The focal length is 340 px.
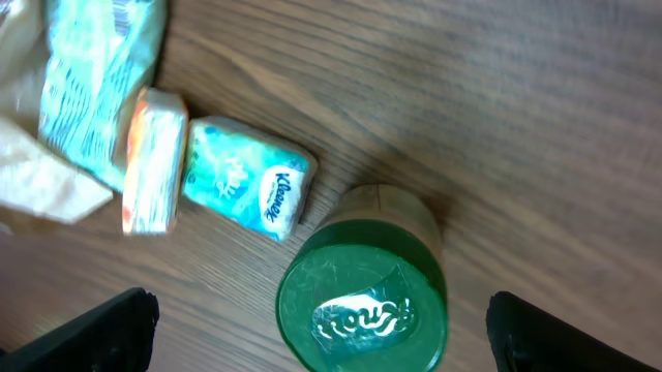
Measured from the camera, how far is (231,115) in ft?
0.684

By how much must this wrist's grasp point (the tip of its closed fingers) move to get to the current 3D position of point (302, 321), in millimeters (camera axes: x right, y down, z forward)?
(-9, 17, 32)

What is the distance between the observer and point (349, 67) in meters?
0.183

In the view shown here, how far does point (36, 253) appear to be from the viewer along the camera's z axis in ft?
0.954

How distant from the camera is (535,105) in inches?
6.48

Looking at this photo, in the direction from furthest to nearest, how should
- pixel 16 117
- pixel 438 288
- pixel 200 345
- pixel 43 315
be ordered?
pixel 43 315, pixel 200 345, pixel 16 117, pixel 438 288

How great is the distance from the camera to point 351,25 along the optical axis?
17.7cm

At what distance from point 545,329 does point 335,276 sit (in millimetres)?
65

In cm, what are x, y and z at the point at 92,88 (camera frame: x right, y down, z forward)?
(-14.3, -5.9, 20.2)

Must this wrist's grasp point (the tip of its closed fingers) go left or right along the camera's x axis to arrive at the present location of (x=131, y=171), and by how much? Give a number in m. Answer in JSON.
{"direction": "left", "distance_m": 0.105}

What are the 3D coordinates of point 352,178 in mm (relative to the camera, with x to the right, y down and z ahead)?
(14, -4, 198)

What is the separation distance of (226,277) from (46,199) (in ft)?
0.411

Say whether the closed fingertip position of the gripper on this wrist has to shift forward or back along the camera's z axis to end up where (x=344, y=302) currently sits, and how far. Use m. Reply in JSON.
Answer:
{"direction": "forward", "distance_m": 0.026}

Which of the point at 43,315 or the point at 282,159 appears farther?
the point at 43,315

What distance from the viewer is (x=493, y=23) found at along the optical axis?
160 millimetres

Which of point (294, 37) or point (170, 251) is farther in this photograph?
point (170, 251)

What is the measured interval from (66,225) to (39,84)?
120 mm

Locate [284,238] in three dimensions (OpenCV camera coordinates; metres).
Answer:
(-0.024, 0.030, 0.191)

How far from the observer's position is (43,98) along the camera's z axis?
211 millimetres

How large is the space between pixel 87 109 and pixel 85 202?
64 millimetres

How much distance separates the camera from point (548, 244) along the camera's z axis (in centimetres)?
17.9

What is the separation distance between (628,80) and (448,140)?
8.2cm

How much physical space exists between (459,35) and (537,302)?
0.152m

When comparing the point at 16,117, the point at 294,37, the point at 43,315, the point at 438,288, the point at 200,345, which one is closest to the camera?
the point at 438,288

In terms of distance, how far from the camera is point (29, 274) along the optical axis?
300 mm

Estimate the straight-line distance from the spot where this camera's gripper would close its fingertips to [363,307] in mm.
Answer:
29

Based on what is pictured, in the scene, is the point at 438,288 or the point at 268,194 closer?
the point at 438,288
